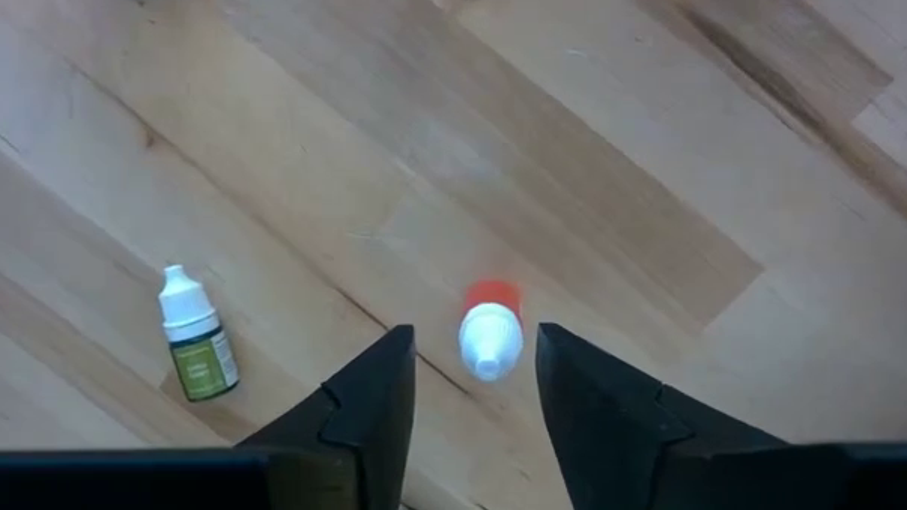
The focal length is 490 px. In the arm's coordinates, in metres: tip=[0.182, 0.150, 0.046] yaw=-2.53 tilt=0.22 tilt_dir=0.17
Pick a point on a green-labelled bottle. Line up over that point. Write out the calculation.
Green-labelled bottle: pixel (196, 348)
Going straight down, the gripper lands at: (494, 319)
Error right in the image ≈ -0.105 m
Error up in the image ≈ -0.026 m
Image right, in the arm's axes = (cos(yaw), sin(yaw)) = (cos(-2.53), sin(-2.53)) = (-0.819, -0.574)
Image up, in the arm's axes = (-sin(yaw), cos(yaw)) = (0.574, -0.819)
Move = error right × image right + error up × image up = -0.105 × (-0.819, -0.574) + (-0.026) × (0.574, -0.819) = (0.071, 0.082) m
New position = tip + move = (0.182, 0.150) + (0.071, 0.082) = (0.253, 0.232) m
Distance to move = √(0.071² + 0.082²) = 0.108 m
Lined up before moving (within 0.02 m)? 0.108 ≥ 0.02, so no
